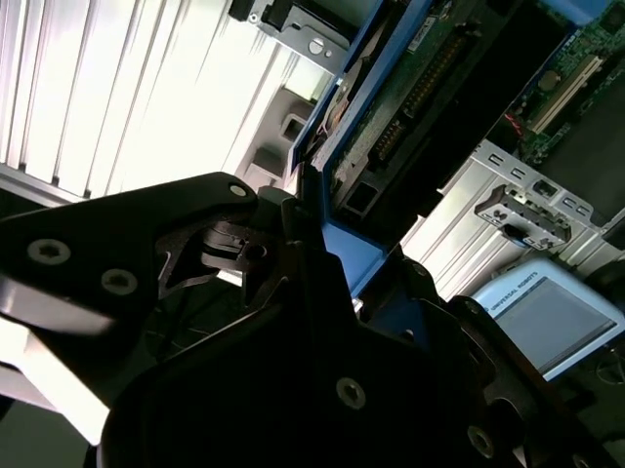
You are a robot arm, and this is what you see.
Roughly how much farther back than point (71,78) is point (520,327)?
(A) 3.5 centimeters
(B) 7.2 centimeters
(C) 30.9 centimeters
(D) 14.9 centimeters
(D)
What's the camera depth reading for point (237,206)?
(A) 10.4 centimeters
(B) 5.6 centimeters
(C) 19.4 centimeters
(A)
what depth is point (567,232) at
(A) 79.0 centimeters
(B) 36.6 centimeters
(B)
